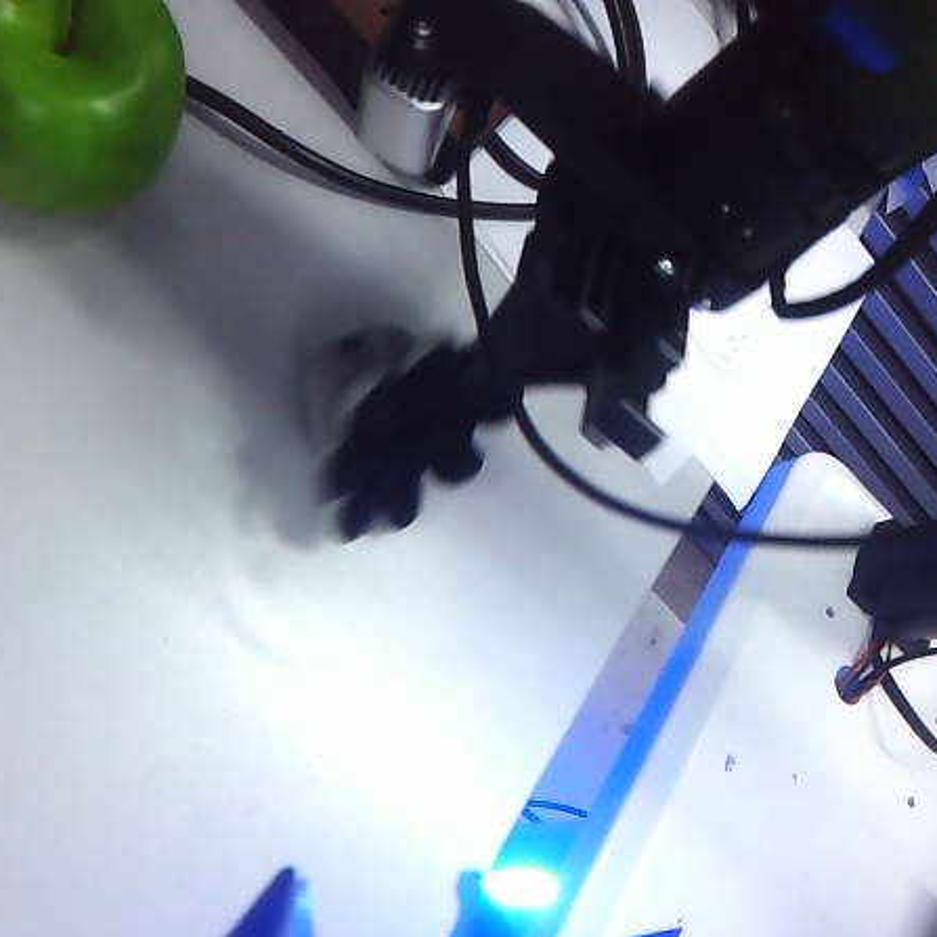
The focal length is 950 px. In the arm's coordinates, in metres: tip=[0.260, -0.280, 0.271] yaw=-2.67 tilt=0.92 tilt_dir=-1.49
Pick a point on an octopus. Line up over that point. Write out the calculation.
Octopus: at (344, 374)
Where the gripper would land: (89, 835)
Gap right in the image ≈ 0.070 m
Gap up in the image ≈ 0.175 m
Image right, in the arm's axes = (cos(yaw), sin(yaw)) = (cos(-2.67), sin(-2.67)) = (-0.891, -0.454)
Image up, in the arm's axes = (-sin(yaw), cos(yaw)) = (0.454, -0.891)
Move = gap right × image right + gap up × image up = 0.070 × (-0.891, -0.454) + 0.175 × (0.454, -0.891) = (0.017, -0.188) m
New position = tip + move = (0.260, -0.280) + (0.017, -0.188) = (0.277, -0.468) m
Length of the move = √(0.017² + (-0.188)²) = 0.189 m
Lined up already (within 0.02 m)? 0.189 ≥ 0.02, so no
